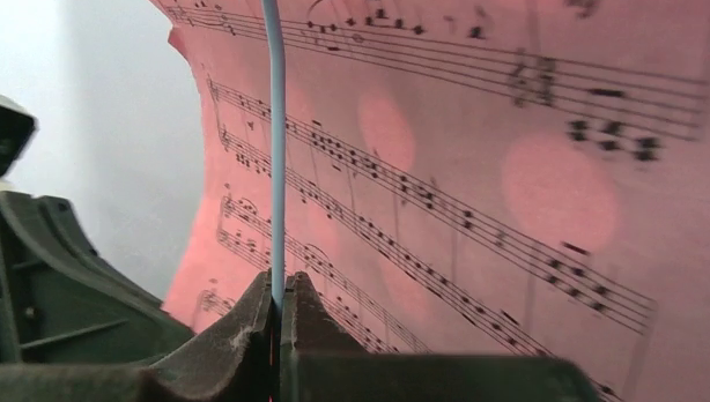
Under 9cm from the camera, point x=17, y=287?
1: Yes 2: No

2

Under 10cm from the camera, point x=182, y=298?
1: Yes 2: No

2

Under 10cm from the camera, point x=237, y=225?
1: No 2: Yes

1

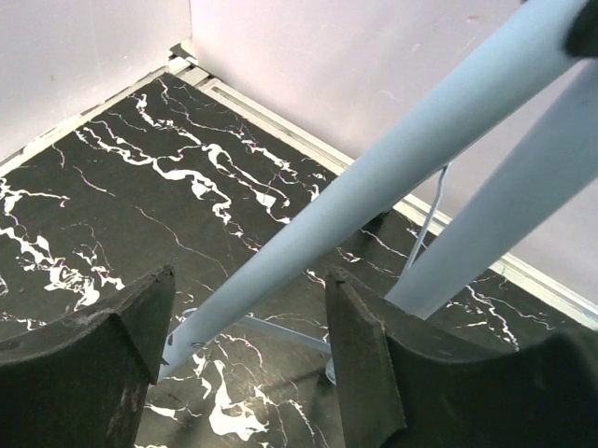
Under 80cm from the camera, point x=419, y=228?
1: No 2: Yes

2

Under 20cm from the camera, point x=279, y=196?
1: Yes 2: No

2

Under 58cm from the camera, point x=397, y=109?
1: No 2: Yes

2

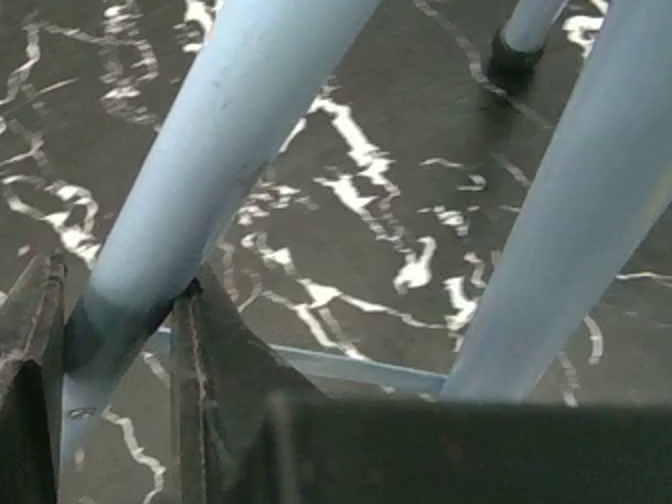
Under 20cm from the camera, point x=55, y=99?
1: Yes 2: No

2

Under 60cm from the camera, point x=421, y=63?
1: Yes 2: No

1

Under 20cm from the camera, point x=331, y=257?
1: No 2: Yes

1

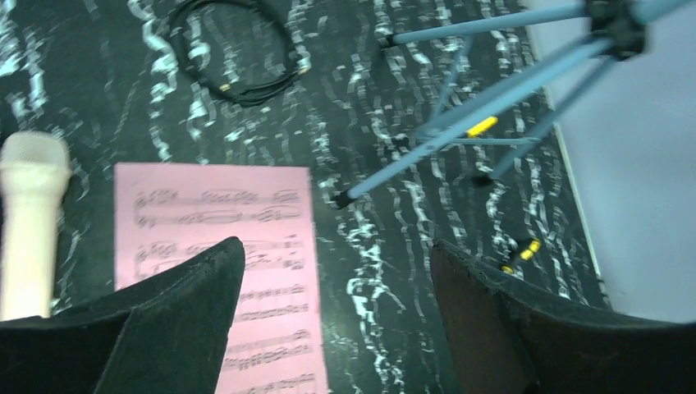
Under 20cm from the camera, point x=61, y=245?
1: No 2: Yes

1

Under 50cm from the camera, point x=226, y=163?
1: No 2: Yes

2

Under 20cm from the camera, point x=70, y=304?
1: Yes 2: No

2

